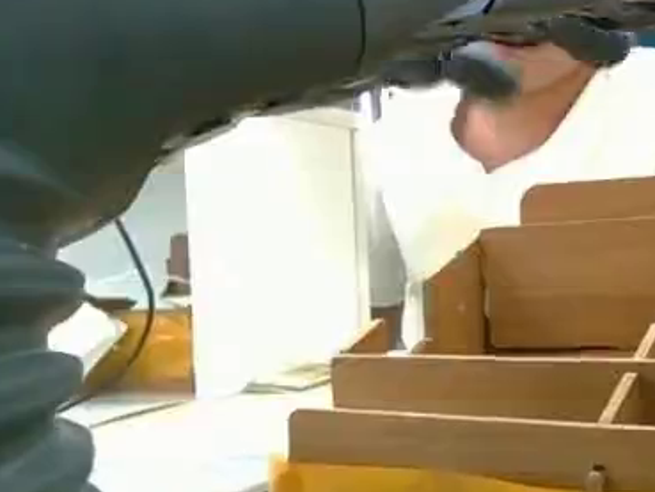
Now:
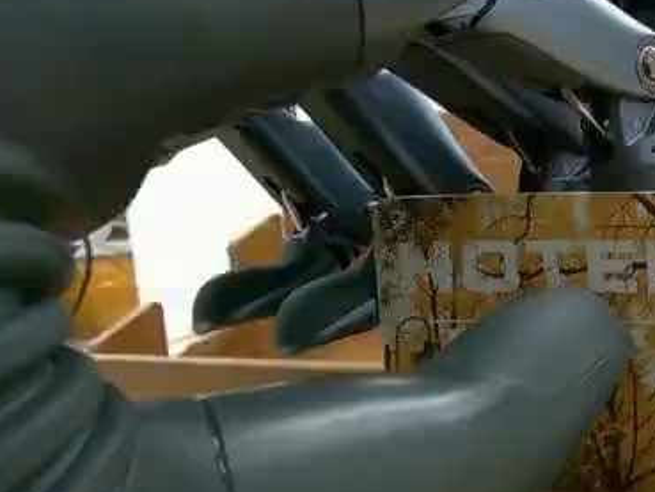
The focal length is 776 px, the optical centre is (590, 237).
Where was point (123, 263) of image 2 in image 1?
[181, 318]
